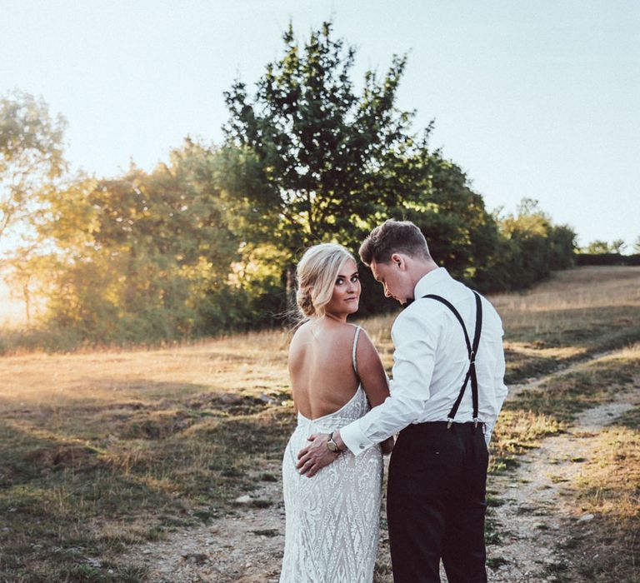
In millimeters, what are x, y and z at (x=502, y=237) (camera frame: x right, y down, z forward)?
(13491, -3964, 45812)

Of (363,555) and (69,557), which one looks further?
(69,557)

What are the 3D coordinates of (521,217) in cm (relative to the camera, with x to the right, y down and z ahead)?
(1838, -673, 5672)

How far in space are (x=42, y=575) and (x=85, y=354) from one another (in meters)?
16.6

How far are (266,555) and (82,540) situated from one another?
5.41 ft

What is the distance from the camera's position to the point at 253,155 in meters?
15.8

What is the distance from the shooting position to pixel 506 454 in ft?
28.2

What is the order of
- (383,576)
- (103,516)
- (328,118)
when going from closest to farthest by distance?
(383,576), (103,516), (328,118)

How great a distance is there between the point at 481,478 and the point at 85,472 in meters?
5.87

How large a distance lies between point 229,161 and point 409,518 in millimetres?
14409

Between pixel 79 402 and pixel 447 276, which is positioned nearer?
pixel 447 276

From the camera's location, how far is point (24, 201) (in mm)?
26984

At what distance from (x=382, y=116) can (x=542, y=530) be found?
1180 cm

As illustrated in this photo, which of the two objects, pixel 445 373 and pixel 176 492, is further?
pixel 176 492

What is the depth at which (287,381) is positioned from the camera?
44.7 feet

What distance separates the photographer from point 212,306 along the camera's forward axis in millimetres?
32938

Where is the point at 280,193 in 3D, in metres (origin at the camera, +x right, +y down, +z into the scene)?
(-1.05, -2.60, 16.48)

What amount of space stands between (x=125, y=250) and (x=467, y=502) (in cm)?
3170

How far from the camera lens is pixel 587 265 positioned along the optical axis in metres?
64.3

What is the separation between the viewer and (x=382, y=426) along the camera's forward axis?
2887 mm

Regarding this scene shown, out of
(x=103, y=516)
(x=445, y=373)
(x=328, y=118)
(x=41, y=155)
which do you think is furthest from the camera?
(x=41, y=155)

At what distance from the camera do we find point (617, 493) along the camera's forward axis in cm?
661

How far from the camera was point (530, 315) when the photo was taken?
26.5 meters
